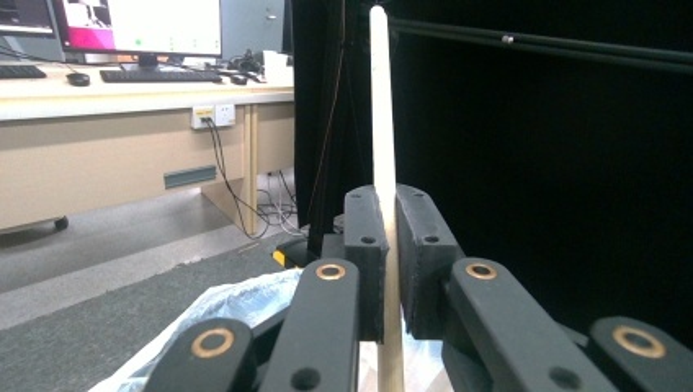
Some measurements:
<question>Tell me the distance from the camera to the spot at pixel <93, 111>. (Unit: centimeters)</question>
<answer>114 cm</answer>
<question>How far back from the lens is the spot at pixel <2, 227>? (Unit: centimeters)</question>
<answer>112 cm</answer>
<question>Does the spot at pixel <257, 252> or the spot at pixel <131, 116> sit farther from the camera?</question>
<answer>the spot at pixel <257, 252></answer>
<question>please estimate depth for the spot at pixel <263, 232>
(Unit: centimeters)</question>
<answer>183 cm</answer>
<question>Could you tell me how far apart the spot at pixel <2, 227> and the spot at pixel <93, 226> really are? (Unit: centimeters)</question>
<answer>60 cm</answer>
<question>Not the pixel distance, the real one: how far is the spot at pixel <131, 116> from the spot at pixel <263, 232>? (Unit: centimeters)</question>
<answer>83 cm</answer>
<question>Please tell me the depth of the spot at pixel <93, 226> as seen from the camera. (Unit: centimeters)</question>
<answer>170 cm</answer>
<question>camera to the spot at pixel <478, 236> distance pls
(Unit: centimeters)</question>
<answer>119 cm</answer>
